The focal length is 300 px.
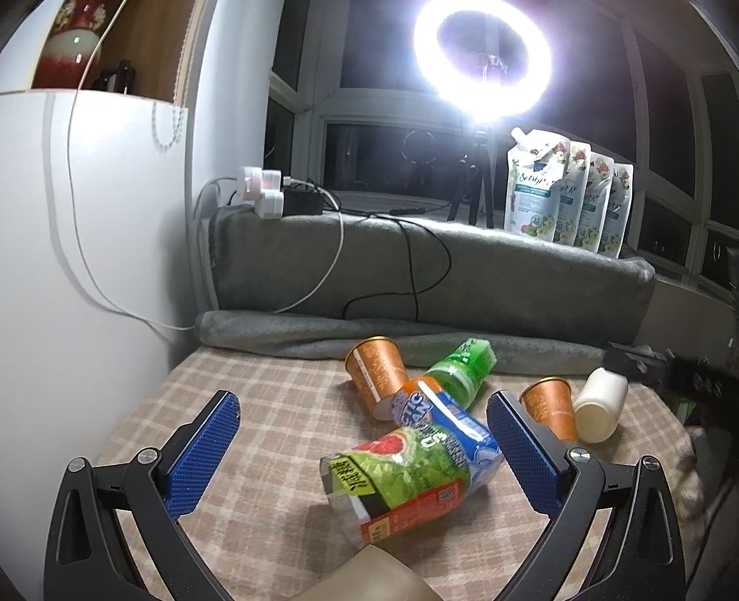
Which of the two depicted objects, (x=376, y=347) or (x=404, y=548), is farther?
(x=376, y=347)

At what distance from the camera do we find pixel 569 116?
2.893ft

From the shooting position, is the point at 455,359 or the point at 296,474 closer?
the point at 296,474

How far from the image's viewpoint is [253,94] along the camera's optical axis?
1.710 ft

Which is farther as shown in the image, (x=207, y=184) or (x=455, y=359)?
(x=207, y=184)

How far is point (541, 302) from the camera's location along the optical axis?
1.362 feet

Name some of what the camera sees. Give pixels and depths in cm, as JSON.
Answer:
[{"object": "blue-labelled bottle", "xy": [447, 415], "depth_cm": 24.9}]

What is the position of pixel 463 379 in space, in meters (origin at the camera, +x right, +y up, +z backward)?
(0.103, -0.085, -0.303)

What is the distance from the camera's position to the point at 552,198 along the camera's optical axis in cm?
45.3

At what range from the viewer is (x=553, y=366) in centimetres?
39.7

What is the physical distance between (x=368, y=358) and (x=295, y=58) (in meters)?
1.134

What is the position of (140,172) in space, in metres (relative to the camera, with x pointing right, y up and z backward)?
(-0.310, 0.178, -0.285)

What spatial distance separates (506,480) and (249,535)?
244 mm

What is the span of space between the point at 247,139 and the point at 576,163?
2.302 ft

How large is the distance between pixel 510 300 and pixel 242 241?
422 mm

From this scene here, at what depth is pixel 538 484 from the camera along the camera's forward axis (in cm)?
6.2

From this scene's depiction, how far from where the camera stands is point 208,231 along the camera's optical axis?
40.7cm

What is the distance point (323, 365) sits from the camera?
40.3 centimetres
